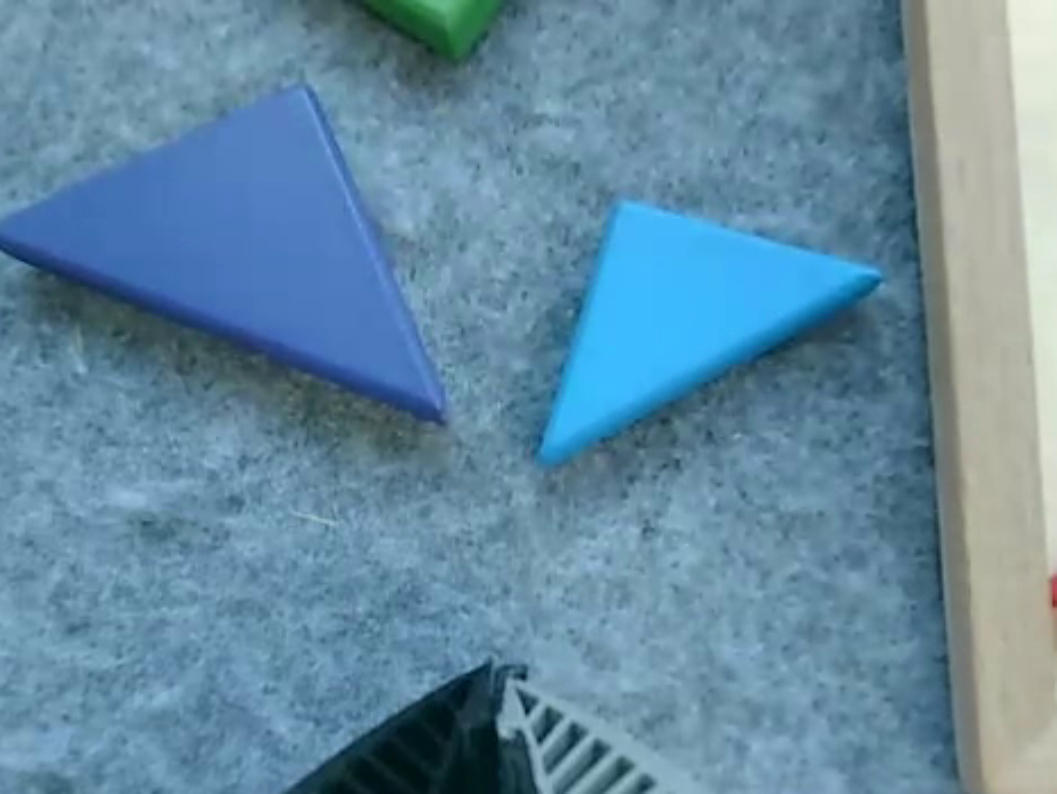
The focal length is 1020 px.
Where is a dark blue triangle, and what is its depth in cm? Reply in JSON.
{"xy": [232, 228], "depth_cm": 13.0}
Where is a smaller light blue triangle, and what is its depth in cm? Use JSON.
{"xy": [692, 296], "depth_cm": 12.6}
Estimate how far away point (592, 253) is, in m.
0.136
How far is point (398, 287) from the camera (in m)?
0.130
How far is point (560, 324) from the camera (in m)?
0.136
